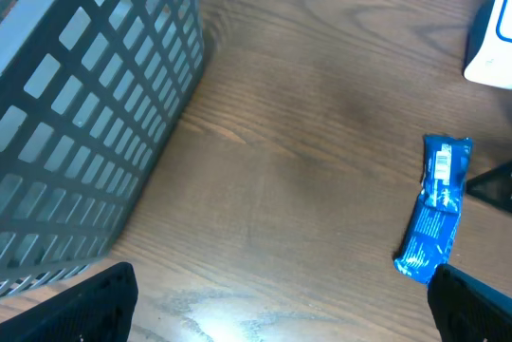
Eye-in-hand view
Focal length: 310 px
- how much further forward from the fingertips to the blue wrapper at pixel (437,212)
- 24.5 cm
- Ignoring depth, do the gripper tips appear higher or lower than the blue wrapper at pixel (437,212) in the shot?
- lower
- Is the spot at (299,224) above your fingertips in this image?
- yes
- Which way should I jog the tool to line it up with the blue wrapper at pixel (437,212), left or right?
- right
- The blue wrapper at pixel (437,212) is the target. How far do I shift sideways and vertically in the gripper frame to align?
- right by 19.2 cm, down by 13.8 cm
